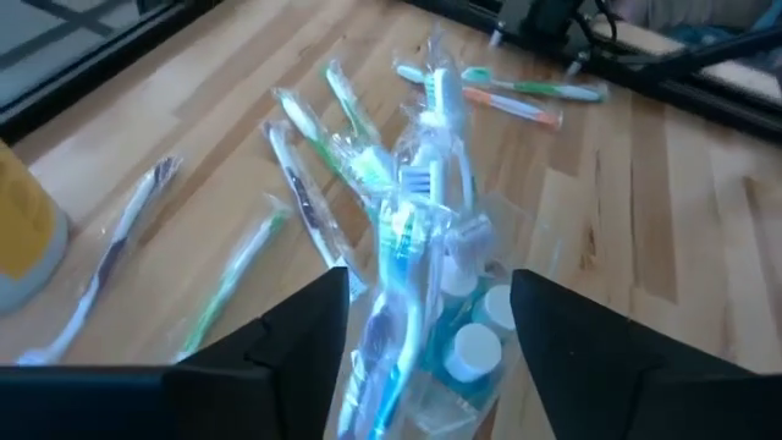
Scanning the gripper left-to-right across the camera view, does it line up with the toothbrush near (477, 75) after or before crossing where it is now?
After
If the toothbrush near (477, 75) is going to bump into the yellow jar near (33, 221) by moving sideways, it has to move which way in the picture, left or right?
Left
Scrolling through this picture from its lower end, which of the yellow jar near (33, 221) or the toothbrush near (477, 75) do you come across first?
The yellow jar
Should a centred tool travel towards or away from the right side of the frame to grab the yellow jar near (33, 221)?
Away from
